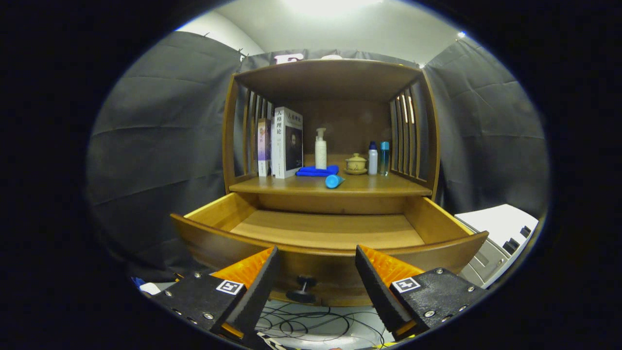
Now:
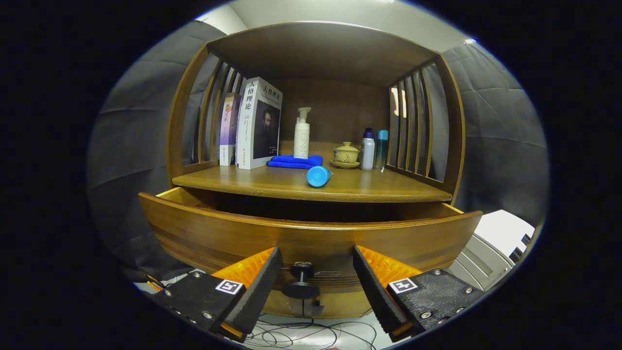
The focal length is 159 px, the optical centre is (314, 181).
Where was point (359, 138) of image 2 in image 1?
[366, 149]
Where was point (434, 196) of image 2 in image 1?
[418, 192]
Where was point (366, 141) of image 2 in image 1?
[371, 152]
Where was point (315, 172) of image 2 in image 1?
[331, 179]
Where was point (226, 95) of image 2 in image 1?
[258, 120]
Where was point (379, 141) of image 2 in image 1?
[382, 151]
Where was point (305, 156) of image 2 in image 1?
[324, 167]
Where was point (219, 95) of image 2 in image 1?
[253, 120]
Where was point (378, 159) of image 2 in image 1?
[382, 166]
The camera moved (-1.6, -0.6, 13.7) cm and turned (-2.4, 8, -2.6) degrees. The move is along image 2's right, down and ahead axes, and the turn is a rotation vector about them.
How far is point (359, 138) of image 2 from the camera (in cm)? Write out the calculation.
Match in image 1: (366, 149)
Lens distortion: too large to triangulate
Depth ≈ 53.1 cm
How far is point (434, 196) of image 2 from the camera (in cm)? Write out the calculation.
Match in image 1: (418, 192)
Lens distortion: too large to triangulate
Depth ≈ 22.4 cm
